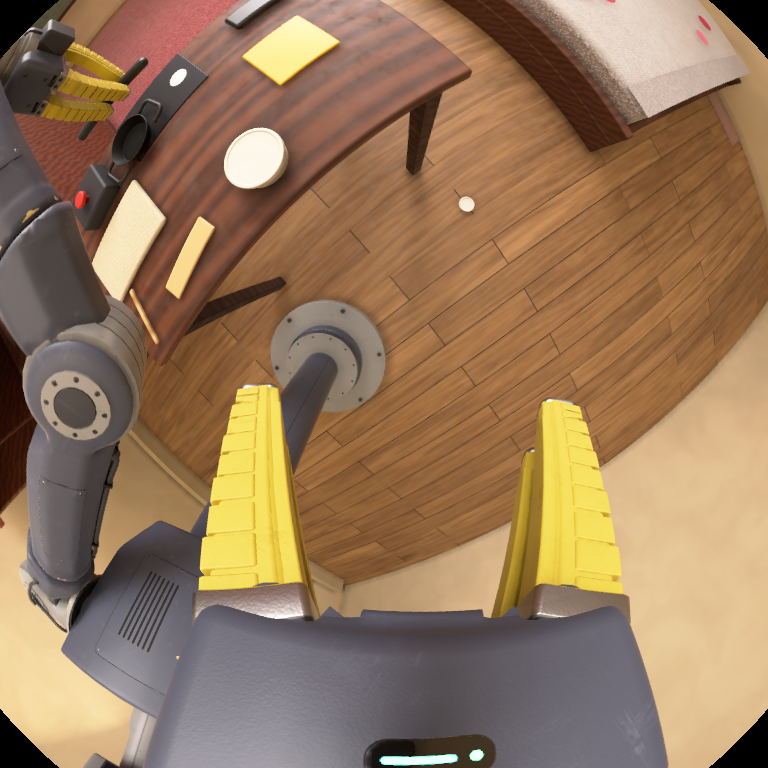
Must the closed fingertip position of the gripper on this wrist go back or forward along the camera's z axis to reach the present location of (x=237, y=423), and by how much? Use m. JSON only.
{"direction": "back", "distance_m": 0.043}

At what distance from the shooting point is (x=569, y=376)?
1.360 metres

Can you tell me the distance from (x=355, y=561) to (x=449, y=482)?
1137mm

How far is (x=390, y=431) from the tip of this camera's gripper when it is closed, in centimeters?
142.4

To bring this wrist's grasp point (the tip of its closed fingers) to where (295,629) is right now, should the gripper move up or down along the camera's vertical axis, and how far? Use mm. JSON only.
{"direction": "down", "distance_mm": 21}

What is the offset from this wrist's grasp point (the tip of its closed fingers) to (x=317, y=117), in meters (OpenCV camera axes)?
(-0.118, -0.444, 0.196)

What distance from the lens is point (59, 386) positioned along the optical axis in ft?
0.376

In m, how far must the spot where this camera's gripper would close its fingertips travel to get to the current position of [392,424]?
1.399

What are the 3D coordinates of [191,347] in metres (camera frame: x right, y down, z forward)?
(-1.034, -0.196, 1.396)

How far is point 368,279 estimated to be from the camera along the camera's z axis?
1.222 meters

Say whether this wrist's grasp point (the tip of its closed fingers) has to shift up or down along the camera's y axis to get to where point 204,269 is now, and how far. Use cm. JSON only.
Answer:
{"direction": "up", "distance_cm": 23.0}

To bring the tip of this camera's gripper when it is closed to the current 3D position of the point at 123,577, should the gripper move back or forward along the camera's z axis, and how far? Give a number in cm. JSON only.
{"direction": "forward", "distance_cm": 11.8}

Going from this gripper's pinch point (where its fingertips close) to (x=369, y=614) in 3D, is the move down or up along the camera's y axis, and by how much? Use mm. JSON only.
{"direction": "down", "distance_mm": 23}

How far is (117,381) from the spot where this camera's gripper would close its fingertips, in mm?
191

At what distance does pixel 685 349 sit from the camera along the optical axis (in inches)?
48.02

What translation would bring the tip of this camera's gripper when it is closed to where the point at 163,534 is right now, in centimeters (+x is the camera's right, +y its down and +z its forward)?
(-36.9, 22.1, 21.1)

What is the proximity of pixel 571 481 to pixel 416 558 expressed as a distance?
241.0cm

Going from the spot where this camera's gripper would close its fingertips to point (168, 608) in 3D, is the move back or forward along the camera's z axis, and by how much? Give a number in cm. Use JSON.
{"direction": "forward", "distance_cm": 11.4}

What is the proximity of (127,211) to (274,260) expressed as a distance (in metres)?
0.834

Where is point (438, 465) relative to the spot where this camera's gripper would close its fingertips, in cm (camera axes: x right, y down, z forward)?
(29.3, 43.5, 149.4)
